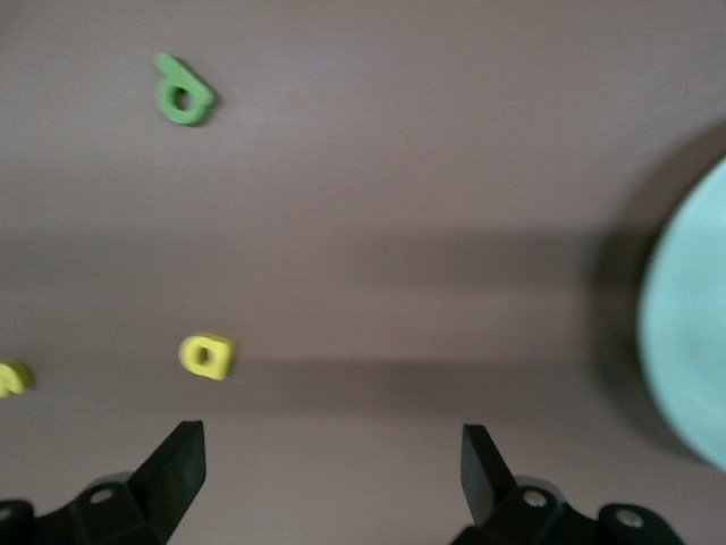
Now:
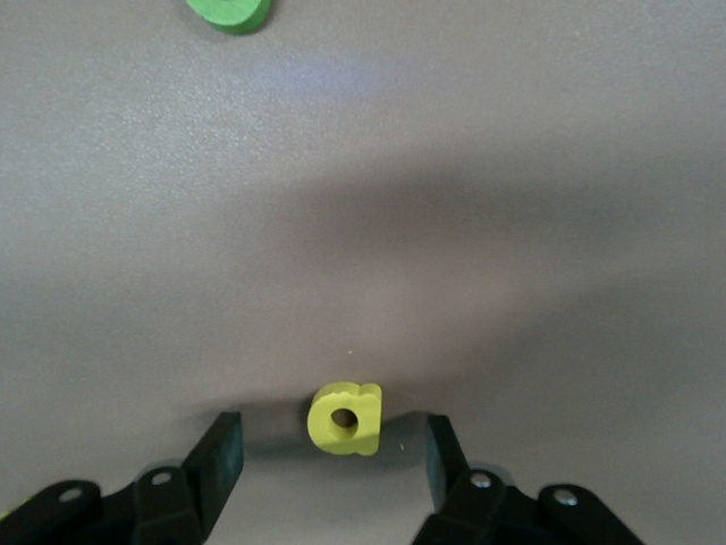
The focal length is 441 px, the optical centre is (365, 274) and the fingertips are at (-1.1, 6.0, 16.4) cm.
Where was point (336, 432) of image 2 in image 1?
[198, 361]
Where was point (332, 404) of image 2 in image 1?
[196, 343]
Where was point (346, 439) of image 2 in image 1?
[202, 366]
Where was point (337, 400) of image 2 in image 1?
[199, 341]
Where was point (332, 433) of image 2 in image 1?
[195, 360]
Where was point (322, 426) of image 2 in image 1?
[189, 354]
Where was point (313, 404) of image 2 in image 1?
[186, 340]
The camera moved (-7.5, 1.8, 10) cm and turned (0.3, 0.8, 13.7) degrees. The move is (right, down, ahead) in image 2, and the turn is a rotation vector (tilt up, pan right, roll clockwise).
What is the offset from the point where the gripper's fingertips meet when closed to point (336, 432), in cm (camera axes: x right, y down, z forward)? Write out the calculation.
In image 1: (198, 361)
Lens distortion: small
Without the rotation = (198, 361) rotated by (-0.3, -0.8, -13.7) degrees = (217, 402)
Parallax in x = 217 - 336 = -119 px
Pixels from centre = 217 - 365 = -148 px
Depth = (focal length * move right - pixels from centre * move ahead) / parallax = (441 * (-7.5) - (-148) * 10) / (-119) = (-3307.5 - (-1480)) / (-119) = -1827.5 / (-119) = 15.4 cm
Right of the camera = (x - centre x) * depth / focal length = (336 - 365) * 15.4 / 441 = -1.0 cm
Down from the camera = (y - centre y) * depth / focal length = (432 - 274) * 15.4 / 441 = 5.5 cm
From the fingertips = (right, down, depth) - fingertips = (-1.0, 5.5, 15.4) - (-1.1, 6.0, 16.4) = (0.1, -0.5, -1.0) cm
If I closed now, would that point be between the fingertips? yes
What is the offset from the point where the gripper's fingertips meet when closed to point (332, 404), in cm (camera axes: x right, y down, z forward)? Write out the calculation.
In image 1: (196, 343)
Lens distortion: small
Without the rotation = (196, 343) rotated by (-0.3, -0.8, -13.7) degrees = (210, 385)
Parallax in x = 210 - 332 = -122 px
Pixels from centre = 210 - 365 = -155 px
Depth = (focal length * move right - pixels from centre * move ahead) / parallax = (441 * (-7.5) - (-155) * 10) / (-122) = (-3307.5 - (-1550)) / (-122) = -1757.5 / (-122) = 14.4 cm
Right of the camera = (x - centre x) * depth / focal length = (332 - 365) * 14.4 / 441 = -1.1 cm
Down from the camera = (y - centre y) * depth / focal length = (404 - 274) * 14.4 / 441 = 4.2 cm
From the fingertips = (right, down, depth) - fingertips = (-1.1, 4.2, 14.4) - (-1.1, 6.0, 16.4) = (0.0, -1.8, -2.0) cm
If I closed now, would that point be between the fingertips? no
